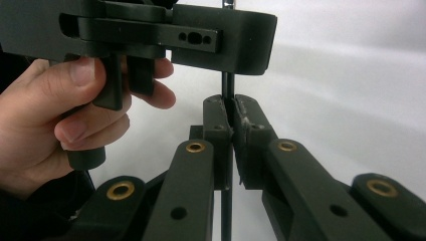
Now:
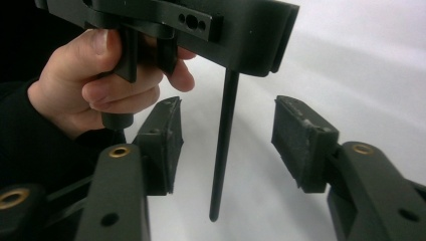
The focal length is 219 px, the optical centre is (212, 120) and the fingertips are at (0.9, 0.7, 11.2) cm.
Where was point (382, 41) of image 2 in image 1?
[326, 41]
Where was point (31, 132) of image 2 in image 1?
out of view
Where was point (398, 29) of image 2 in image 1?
[337, 30]
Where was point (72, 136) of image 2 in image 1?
[25, 194]
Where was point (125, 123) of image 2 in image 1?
[96, 160]
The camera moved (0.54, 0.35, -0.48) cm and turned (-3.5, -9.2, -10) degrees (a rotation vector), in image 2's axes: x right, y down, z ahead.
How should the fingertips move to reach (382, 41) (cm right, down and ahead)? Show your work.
Same point in image 1: (326, 41)
Lens distortion: small
Corrected for the turn = (326, 41) rotated by (3.5, 9.2, 10) degrees = (394, 43)
Shift in x = 394 - 382 = 12 px
Pixels from centre = 394 - 212 = 182 px
Depth = (focal length × move right - pixels from centre × move ahead) / shift = (219 × 0.54 - 182 × (-0.48)) / 12 = (118.26 - (-87.36)) / 12 = 205.62 / 12 = 17.1 cm
Right of the camera = (x - centre x) × depth / focal length = (382 - 212) × 17.1 / 219 = 13.3 cm
Down from the camera = (y - centre y) × depth / focal length = (41 - 120) × 17.1 / 219 = -6.2 cm
Offset = (right, down, depth) - fingertips = (13.3, -6.2, 17.1) - (0.9, 0.7, 11.2) = (12.4, -6.9, 5.9) cm
Is that point where the fingertips would close? no
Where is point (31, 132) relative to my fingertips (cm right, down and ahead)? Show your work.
Same point in image 1: out of view, so can't triangulate
Estimated depth ≈ 18.8 cm
Right of the camera ≈ -15.7 cm
Down from the camera ≈ 1.0 cm
Offset = (right, down, depth) - fingertips = (-15.7, 1.0, 18.8) - (0.9, 0.7, 11.2) = (-16.6, 0.3, 7.6) cm
Is that point where the fingertips would close? no
